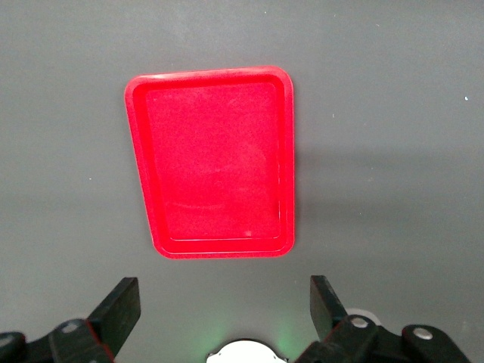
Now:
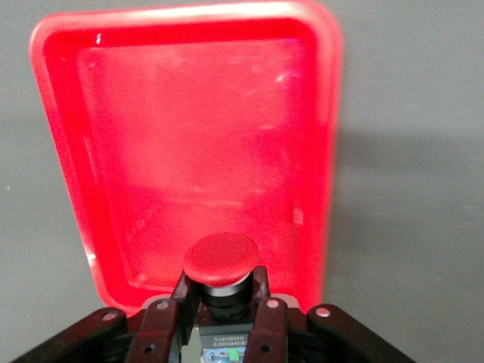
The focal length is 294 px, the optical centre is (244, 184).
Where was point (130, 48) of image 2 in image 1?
[177, 90]
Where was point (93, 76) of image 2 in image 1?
[155, 106]
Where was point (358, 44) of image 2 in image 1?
[302, 84]
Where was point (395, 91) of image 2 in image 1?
[323, 107]
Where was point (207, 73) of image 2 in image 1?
[222, 102]
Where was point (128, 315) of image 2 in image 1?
[174, 257]
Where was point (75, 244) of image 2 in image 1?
[134, 215]
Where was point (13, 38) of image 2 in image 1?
[106, 87]
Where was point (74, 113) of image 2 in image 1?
[143, 128]
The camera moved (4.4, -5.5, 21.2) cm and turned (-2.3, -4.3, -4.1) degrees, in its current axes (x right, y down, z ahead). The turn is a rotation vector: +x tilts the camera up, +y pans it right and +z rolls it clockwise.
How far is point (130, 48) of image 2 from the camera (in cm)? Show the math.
Match in image 1: (177, 90)
Lens distortion: small
Corrected for the turn = (177, 90) rotated by (2.3, 4.3, 4.1) degrees = (206, 74)
Shift in x = 206 - 130 = 76 px
Pixels from centre = 206 - 244 = -38 px
Depth = (focal length * move right - pixels from centre * move ahead) / shift = (294 * 4.4 - (-38) * 21.2) / 76 = (1293.6 - (-805.6)) / 76 = 2099.2 / 76 = 27.6 cm
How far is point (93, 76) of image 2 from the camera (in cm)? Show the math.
Match in image 1: (155, 106)
Lens distortion: small
Corrected for the turn = (155, 106) rotated by (2.3, 4.3, 4.1) degrees = (184, 89)
Shift in x = 184 - 93 = 91 px
Pixels from centre = 184 - 244 = -60 px
Depth = (focal length * move right - pixels from centre * move ahead) / shift = (294 * 4.4 - (-60) * 21.2) / 91 = (1293.6 - (-1272)) / 91 = 2565.6 / 91 = 28.2 cm
